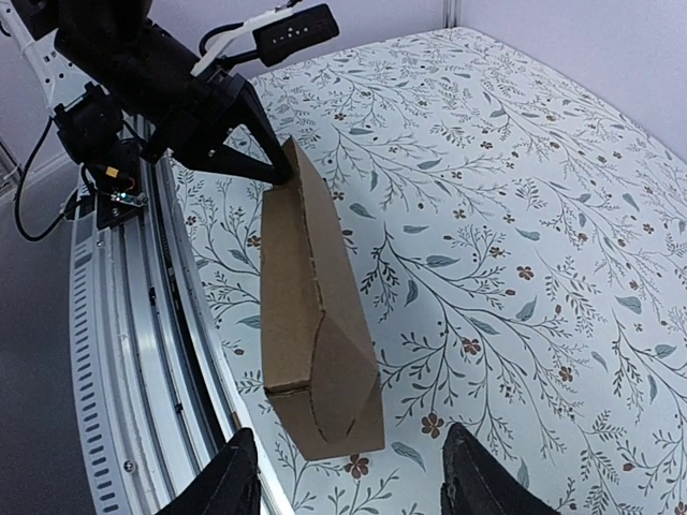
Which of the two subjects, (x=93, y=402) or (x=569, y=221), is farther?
(x=569, y=221)

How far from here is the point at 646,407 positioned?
22.5cm

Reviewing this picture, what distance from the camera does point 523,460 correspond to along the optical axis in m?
0.223

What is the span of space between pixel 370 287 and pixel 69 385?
1.054ft

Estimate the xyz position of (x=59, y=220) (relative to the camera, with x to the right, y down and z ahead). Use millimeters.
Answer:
(-419, -51, 424)

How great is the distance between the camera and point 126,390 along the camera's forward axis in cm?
27.5

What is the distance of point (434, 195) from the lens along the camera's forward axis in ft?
1.280

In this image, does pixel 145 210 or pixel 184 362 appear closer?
pixel 184 362

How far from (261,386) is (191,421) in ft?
0.222

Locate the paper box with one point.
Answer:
[312, 322]

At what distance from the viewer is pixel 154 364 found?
0.294 meters

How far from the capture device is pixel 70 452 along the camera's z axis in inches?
9.40

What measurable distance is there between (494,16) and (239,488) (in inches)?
35.02

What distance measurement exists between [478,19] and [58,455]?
1.042 metres

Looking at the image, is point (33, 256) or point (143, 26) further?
point (33, 256)

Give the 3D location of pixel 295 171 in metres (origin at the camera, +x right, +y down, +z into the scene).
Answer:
(-0.038, -0.065, 0.278)

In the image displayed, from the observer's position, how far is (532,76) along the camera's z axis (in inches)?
22.03

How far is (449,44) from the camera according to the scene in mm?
654
